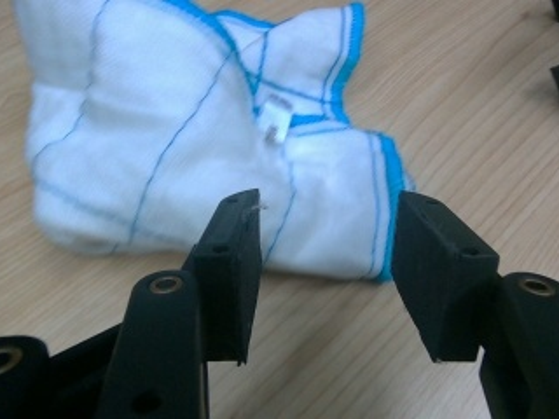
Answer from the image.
Measured from the camera, the spot at pixel (11, 213) sits behind the spot at pixel (65, 182) by 3.4 centimeters.
Judging by eye, the small white tag @ (273, 119) is 17.0 centimeters from the camera.
Looking through the camera, the spot at pixel (331, 234) is about 14.4 centimeters away.
